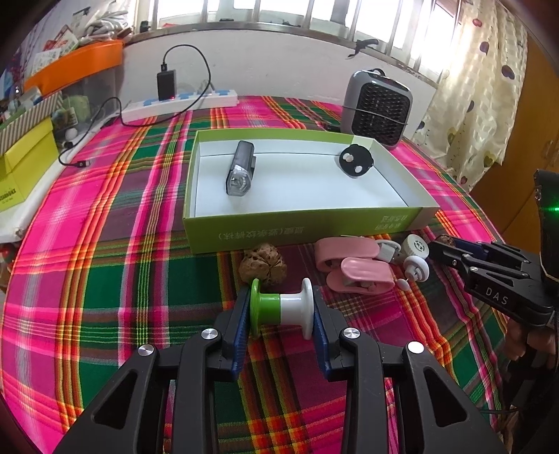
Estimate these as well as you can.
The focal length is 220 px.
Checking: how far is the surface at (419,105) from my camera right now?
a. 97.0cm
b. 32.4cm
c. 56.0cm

c.

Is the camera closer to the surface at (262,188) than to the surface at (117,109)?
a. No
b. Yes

b.

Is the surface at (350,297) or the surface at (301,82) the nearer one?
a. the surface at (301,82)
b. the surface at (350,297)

b.

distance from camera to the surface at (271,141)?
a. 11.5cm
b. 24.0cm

b.

